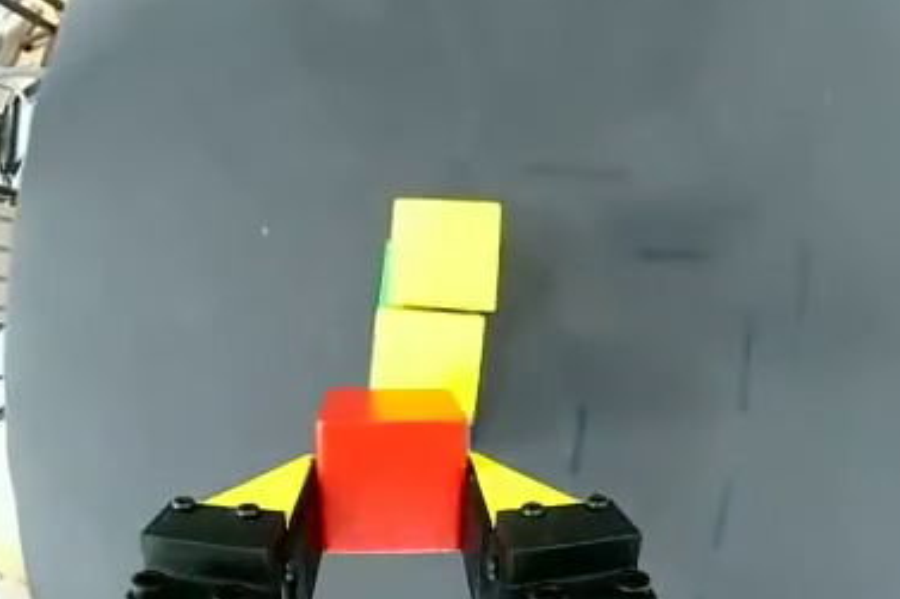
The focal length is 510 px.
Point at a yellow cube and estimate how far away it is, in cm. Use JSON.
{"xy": [445, 242], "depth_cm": 14.0}
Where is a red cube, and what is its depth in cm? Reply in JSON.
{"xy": [390, 449], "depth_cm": 9.3}
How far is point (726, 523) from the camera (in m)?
0.195
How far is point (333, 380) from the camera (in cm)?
23.5
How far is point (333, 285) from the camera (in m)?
0.238
